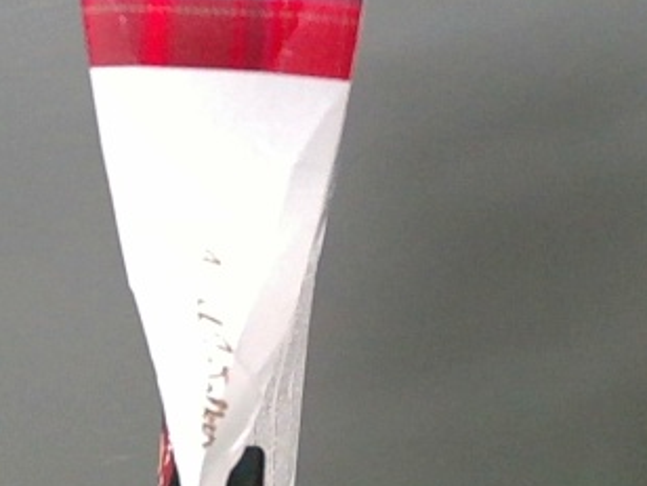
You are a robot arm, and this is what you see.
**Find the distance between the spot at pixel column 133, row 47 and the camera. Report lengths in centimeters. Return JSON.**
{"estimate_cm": 13.0}

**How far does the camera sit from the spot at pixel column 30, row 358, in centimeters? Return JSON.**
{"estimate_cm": 62.8}

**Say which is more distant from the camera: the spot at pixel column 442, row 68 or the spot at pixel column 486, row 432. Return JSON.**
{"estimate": "spot at pixel column 486, row 432"}

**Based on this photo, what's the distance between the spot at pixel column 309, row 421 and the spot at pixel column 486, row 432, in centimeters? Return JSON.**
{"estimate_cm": 14.2}

